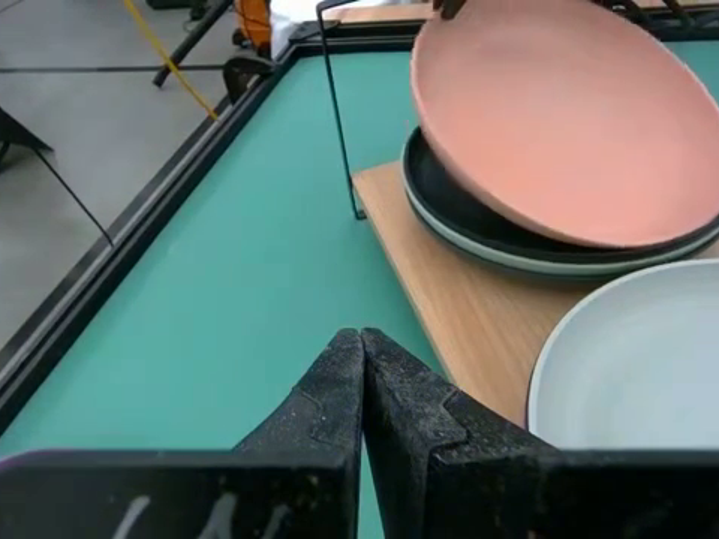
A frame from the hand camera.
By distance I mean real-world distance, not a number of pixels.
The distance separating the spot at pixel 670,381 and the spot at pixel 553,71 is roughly 21.2 centimetres.
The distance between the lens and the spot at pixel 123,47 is 325.6 centimetres.
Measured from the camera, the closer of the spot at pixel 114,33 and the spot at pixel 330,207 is the spot at pixel 330,207.
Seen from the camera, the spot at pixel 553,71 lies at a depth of 33.5 centimetres.
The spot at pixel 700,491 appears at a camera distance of 3.8 centimetres.
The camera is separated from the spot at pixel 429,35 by 29.9 centimetres.
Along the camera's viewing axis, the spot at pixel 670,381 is 22.5 centimetres out.
